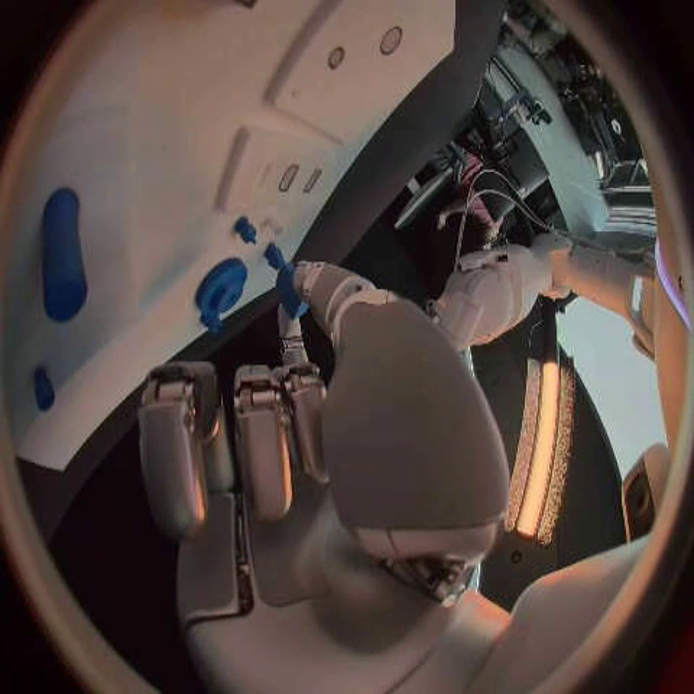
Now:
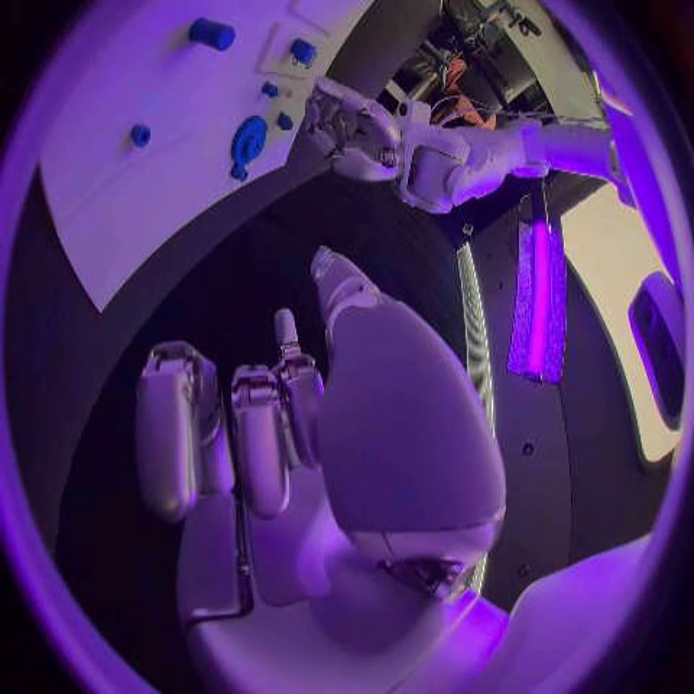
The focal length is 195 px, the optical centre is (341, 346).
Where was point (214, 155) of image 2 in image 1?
[171, 315]
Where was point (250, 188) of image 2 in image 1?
[234, 313]
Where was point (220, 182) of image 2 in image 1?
[187, 331]
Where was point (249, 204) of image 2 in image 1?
[233, 325]
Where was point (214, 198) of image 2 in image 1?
[182, 345]
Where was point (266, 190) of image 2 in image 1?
[256, 306]
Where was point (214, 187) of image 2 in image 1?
[179, 338]
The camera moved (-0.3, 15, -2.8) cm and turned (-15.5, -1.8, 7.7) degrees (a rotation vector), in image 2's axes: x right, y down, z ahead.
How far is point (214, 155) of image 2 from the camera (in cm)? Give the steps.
Same point in image 1: (171, 315)
Lens distortion: too large to triangulate
Depth by eye ≈ 16.6 cm
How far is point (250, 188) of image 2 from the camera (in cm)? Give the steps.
Same point in image 1: (234, 313)
Lens distortion: too large to triangulate
Depth by eye ≈ 31.2 cm
